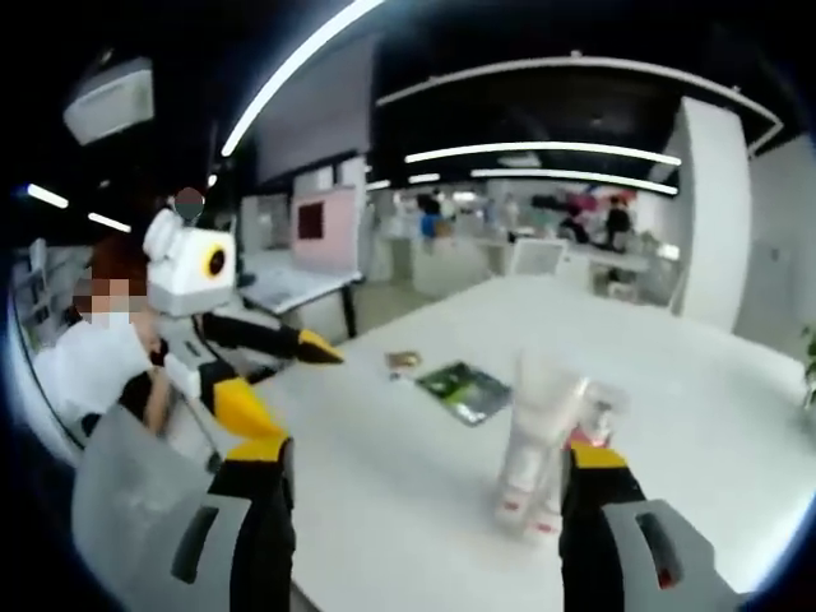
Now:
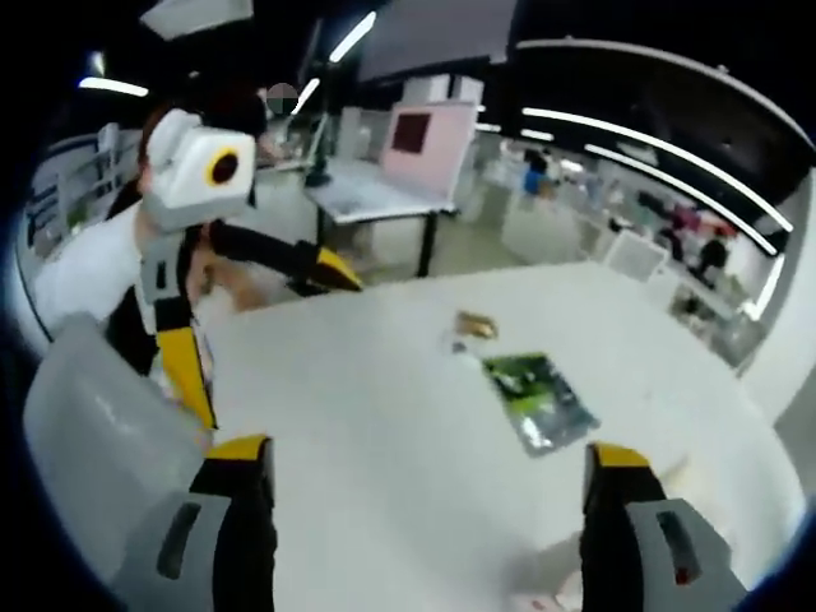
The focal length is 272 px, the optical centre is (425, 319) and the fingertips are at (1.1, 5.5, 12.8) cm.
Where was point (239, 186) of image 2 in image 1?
[227, 278]
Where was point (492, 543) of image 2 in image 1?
[454, 485]
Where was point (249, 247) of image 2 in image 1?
[237, 335]
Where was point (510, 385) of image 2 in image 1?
[441, 388]
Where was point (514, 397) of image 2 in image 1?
[446, 395]
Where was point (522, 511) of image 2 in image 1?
[471, 462]
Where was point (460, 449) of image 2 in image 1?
[415, 438]
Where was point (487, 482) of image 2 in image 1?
[442, 452]
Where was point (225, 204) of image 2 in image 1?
[219, 293]
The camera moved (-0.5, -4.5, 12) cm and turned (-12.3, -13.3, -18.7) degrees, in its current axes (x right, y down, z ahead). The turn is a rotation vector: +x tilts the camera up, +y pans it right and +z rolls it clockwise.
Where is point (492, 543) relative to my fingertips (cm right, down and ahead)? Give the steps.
In image 1: (454, 485)
Lens distortion: too large to triangulate
Estimated depth ≈ 17.2 cm
Right of the camera ≈ 5.9 cm
Down from the camera ≈ 19.6 cm
Offset = (right, down, depth) − fingertips = (5.9, 19.6, 17.2) − (1.1, 5.5, 12.8) = (4.8, 14.1, 4.4) cm
Would closing now pinch that exact spot? no
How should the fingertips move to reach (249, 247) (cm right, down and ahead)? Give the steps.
In image 1: (237, 335)
Lens distortion: too large to triangulate
Estimated depth ≈ 17.5 cm
Right of the camera ≈ -13.8 cm
Down from the camera ≈ -5.6 cm
Offset = (right, down, depth) − fingertips = (-13.8, -5.6, 17.5) − (1.1, 5.5, 12.8) = (-14.9, -11.1, 4.7) cm
Would closing now pinch that exact spot? no
